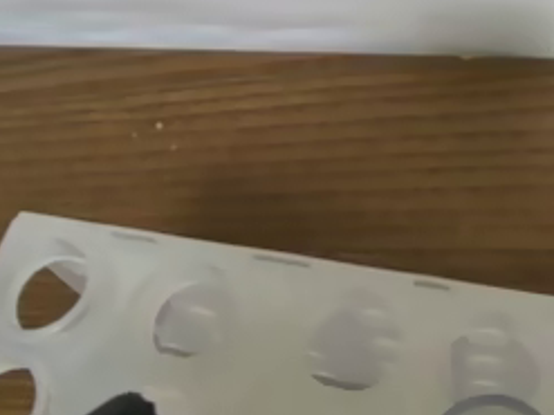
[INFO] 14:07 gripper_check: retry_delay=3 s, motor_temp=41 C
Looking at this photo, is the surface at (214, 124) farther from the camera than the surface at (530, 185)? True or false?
True.
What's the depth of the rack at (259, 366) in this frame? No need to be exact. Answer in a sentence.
The rack at (259, 366) sits 14 cm from the camera.
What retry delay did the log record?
The log recorded a retry delay of 3 s.
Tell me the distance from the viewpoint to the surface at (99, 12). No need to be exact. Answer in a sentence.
In camera coordinates, the surface at (99, 12) has a depth of 30 cm.
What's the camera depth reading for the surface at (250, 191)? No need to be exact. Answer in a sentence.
The surface at (250, 191) lies at roughly 27 cm from the camera.
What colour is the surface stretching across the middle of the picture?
Brown
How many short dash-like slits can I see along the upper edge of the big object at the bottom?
Three
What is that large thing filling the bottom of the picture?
It looks like a white plastic rack with round holes in it.
